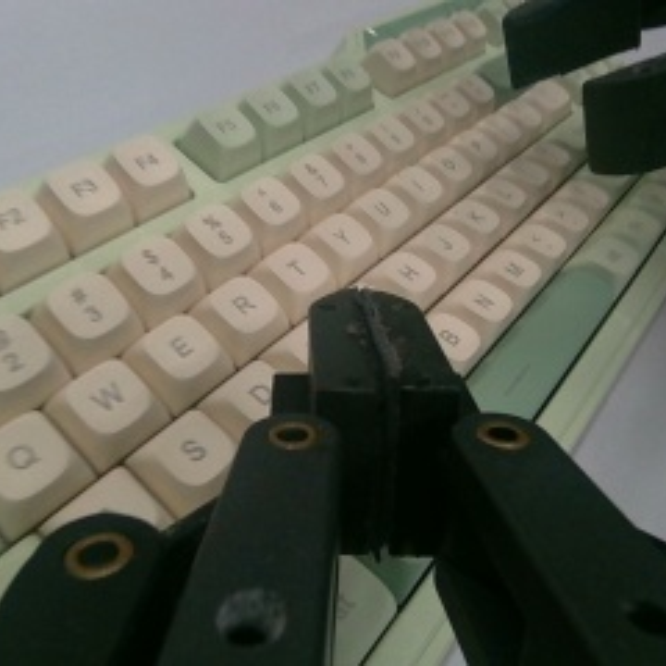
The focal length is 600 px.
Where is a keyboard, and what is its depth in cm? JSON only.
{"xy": [34, 392], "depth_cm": 11.0}
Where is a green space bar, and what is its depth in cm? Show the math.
Pixel: (514, 381)
Edge pixels: (520, 323), (573, 363)
Size in the image = √((573 - 520)² + (363 - 323)²) = 66 px
Actual size ≈ 1.6 cm
Distance = focal length · actual size / size in the image = 600 · 1.6 / 66 = 14.5 cm
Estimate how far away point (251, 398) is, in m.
0.12
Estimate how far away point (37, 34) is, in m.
0.24
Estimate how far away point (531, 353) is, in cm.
14.8
